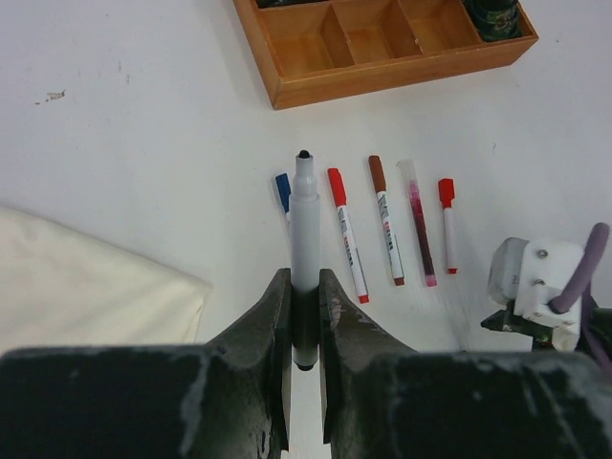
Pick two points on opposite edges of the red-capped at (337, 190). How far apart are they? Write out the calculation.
Actual span ≈ 3.9 cm
Edge pixels: (332, 168), (341, 205)
Span in the image = √((341 − 332)² + (205 − 168)²) = 38 px
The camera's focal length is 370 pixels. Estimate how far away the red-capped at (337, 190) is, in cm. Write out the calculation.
Depth = focal length × actual span ÷ span in the image = 370 × 3.9 ÷ 38 = 38.0 cm
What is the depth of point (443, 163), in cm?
43.2
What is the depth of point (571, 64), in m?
0.53
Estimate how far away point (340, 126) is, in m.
0.41
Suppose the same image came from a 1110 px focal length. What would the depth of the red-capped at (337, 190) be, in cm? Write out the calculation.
Depth = focal length × actual span ÷ span in the image = 1110 × 3.9 ÷ 38 = 113.9 cm
